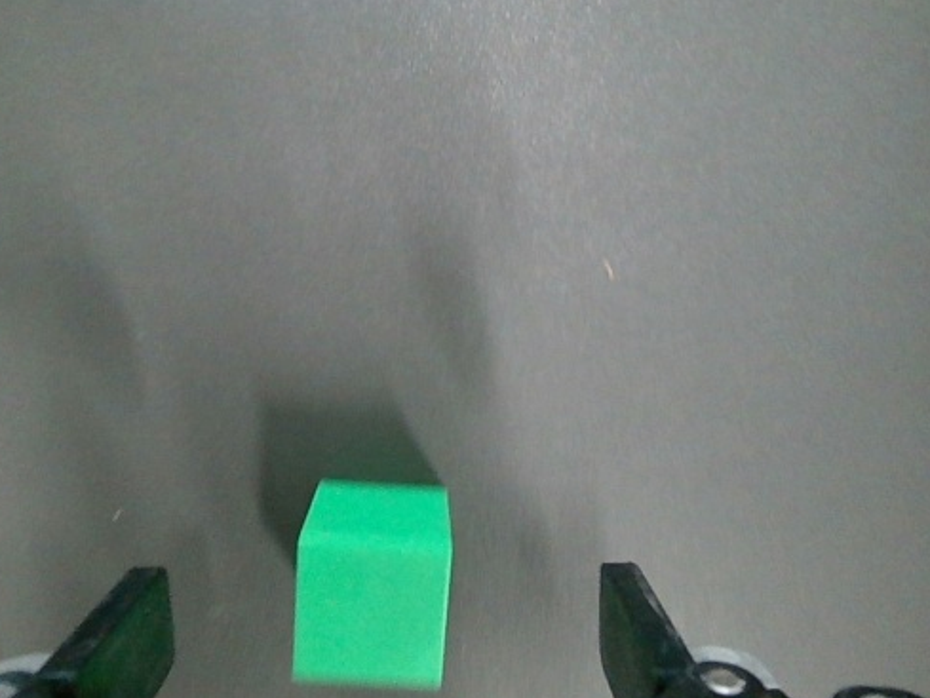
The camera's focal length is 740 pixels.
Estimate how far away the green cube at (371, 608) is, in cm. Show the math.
Physical span ≈ 4.7 cm
Endpoints: (367, 686), (378, 484)
Span in the image = √((378 - 367)² + (686 - 484)²) = 202 px
Distance = focal length · physical span / span in the image = 740 · 4.7 / 202 = 17.2 cm
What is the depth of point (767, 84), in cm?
18.1
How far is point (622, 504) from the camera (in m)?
0.20
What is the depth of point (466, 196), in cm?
18.4
